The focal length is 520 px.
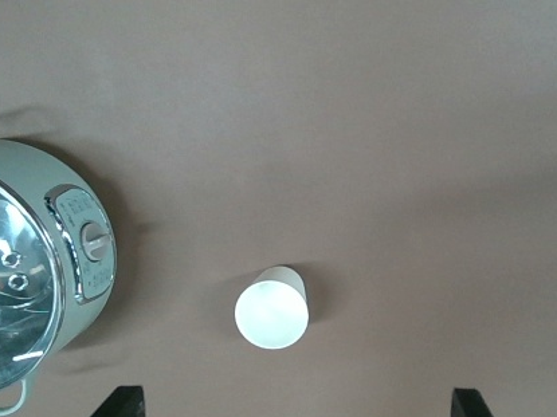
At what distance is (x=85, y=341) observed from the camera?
0.67 meters

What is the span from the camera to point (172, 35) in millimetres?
582

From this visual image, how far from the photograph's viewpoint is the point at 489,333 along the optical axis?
1.987 feet

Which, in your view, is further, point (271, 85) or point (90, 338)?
point (90, 338)

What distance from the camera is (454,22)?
21.36 inches

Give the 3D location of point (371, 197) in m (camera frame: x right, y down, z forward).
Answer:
(0.107, -0.012, 0.591)

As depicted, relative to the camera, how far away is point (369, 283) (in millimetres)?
612

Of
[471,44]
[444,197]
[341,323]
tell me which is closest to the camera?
[471,44]

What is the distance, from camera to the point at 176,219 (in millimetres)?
624

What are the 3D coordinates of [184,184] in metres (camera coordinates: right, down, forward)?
(-0.107, -0.027, 0.614)

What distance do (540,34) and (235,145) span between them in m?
0.35

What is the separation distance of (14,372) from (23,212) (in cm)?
17.7

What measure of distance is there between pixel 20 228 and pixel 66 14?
239 millimetres

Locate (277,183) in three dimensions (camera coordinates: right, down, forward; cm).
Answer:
(0.0, -2.9, 60.1)

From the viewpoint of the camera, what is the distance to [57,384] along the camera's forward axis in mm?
687

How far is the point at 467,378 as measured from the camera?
62.0 cm

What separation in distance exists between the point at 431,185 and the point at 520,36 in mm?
185

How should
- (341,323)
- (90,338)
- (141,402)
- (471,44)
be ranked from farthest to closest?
(90,338), (341,323), (471,44), (141,402)

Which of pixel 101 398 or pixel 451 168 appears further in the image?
pixel 101 398

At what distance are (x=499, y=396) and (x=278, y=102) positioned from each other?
0.45 m

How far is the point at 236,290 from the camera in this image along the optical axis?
0.63 m

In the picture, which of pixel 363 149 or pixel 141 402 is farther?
pixel 363 149

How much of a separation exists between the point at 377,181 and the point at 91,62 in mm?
344
